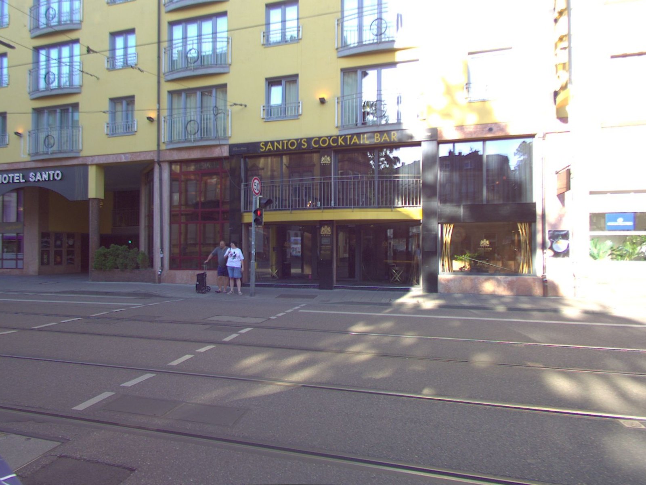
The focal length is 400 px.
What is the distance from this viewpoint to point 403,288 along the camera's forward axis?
13.7 metres

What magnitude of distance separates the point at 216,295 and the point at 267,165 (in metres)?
5.22

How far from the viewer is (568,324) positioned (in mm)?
8506

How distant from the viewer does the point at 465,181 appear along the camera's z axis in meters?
13.7

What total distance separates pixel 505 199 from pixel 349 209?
5004mm

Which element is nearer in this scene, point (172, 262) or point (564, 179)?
point (564, 179)

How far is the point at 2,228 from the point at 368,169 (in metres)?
20.8

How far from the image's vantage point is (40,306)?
33.5 ft

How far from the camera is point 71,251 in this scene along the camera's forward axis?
22876 millimetres

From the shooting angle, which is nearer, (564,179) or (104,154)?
(564,179)

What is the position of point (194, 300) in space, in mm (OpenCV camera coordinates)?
(-3980, 1739, 12264)

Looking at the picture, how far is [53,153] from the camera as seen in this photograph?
16.8m

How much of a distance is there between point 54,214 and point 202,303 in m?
16.0

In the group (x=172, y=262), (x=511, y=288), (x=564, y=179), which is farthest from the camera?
(x=172, y=262)

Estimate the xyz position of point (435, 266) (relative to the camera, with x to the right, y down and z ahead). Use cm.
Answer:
(366, 75, 1345)

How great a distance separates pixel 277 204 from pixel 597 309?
964 cm

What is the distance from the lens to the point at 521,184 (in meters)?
13.4

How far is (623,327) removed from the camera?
808 centimetres

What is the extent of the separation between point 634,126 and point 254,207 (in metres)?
11.5

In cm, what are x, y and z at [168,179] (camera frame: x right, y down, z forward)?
(-627, -248, 1597)

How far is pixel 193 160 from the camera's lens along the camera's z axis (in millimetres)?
15659

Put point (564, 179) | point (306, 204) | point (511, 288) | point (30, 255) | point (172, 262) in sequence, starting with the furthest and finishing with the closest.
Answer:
point (30, 255)
point (172, 262)
point (306, 204)
point (511, 288)
point (564, 179)

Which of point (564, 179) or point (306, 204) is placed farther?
point (306, 204)
